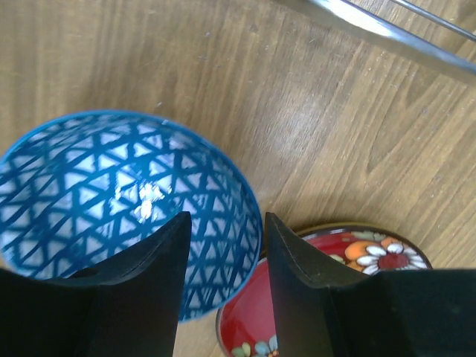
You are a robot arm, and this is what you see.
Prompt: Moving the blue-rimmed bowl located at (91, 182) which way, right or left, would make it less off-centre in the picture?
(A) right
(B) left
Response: (A) right

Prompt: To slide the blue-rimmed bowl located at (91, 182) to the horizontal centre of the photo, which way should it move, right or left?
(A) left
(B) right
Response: (B) right

